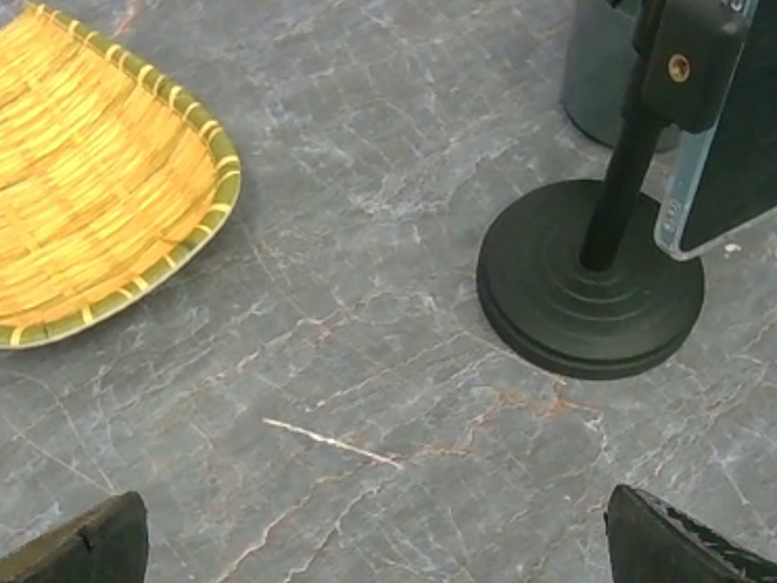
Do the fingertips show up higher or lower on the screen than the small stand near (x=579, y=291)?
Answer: Lower.
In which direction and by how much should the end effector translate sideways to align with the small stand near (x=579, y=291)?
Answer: Right: 9 centimetres.
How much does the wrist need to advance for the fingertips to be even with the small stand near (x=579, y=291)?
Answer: 21 centimetres.
